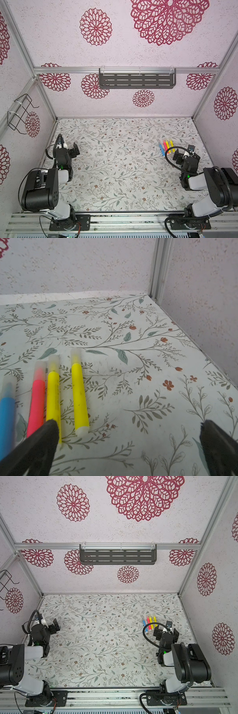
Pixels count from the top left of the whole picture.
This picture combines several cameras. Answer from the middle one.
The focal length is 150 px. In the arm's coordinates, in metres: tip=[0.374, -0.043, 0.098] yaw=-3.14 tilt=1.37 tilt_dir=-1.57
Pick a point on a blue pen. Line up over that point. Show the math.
Blue pen: pixel (4, 422)
Going straight down, the gripper lands at: (126, 471)
Error right in the picture ~ -0.136 m
Error up in the picture ~ 0.036 m
Picture right, in the arm's axes = (cos(yaw), sin(yaw)) = (cos(-3.14), sin(-3.14)) = (-1.000, -0.002)
Picture up, in the arm's axes = (-sin(yaw), cos(yaw)) = (0.002, -1.000)
Move = error right * picture right + error up * picture up = -0.136 * (-1.000, -0.002) + 0.036 * (0.002, -1.000) = (0.136, -0.036) m
Goal = tip + move = (0.374, -0.043) + (0.136, -0.036) = (0.510, -0.079) m
Distance to move = sqrt(0.136**2 + (-0.036)**2) = 0.141 m
Lined up before moving (within 0.02 m)? 0.141 >= 0.02, so no
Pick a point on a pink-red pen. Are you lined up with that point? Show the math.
Pink-red pen: pixel (37, 403)
Going straight down, the gripper lands at: (126, 471)
Error right in the picture ~ -0.109 m
Error up in the picture ~ 0.058 m
Picture right, in the arm's axes = (cos(yaw), sin(yaw)) = (cos(-3.14), sin(-3.14)) = (-1.000, -0.002)
Picture up, in the arm's axes = (-sin(yaw), cos(yaw)) = (0.002, -1.000)
Move = error right * picture right + error up * picture up = -0.109 * (-1.000, -0.002) + 0.058 * (0.002, -1.000) = (0.109, -0.058) m
Goal = tip + move = (0.374, -0.043) + (0.109, -0.058) = (0.483, -0.101) m
Distance to move = sqrt(0.109**2 + (-0.058)**2) = 0.123 m
Lined up (within 0.02 m)? 0.123 >= 0.02, so no
